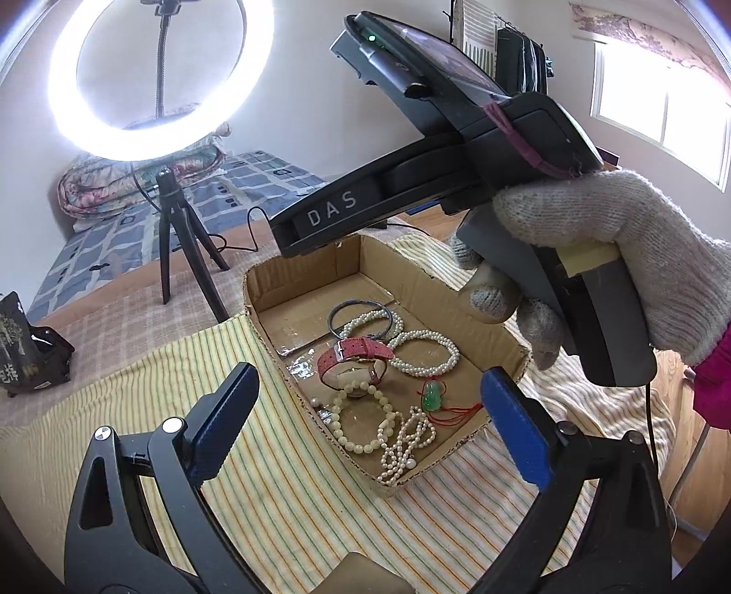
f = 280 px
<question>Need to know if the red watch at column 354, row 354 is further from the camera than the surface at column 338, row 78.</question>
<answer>No</answer>
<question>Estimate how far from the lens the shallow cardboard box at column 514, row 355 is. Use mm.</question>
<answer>221</answer>
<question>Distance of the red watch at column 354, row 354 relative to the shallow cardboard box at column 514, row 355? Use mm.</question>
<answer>141</answer>
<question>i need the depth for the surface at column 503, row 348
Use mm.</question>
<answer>234</answer>
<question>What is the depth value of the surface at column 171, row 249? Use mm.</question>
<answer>497</answer>
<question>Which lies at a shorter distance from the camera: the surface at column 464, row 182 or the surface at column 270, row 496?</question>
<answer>surface at column 464, row 182</answer>
